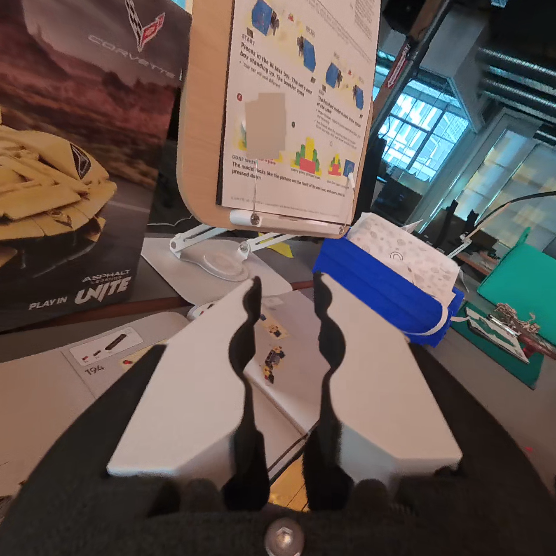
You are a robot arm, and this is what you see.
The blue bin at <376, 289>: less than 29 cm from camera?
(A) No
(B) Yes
A
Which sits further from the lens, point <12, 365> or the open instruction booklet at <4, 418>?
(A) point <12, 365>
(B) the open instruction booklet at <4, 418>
A
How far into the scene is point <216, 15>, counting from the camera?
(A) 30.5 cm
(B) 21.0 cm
A
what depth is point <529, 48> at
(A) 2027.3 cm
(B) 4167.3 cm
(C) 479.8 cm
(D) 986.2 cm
C
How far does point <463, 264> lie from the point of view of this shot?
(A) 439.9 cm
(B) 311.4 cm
B
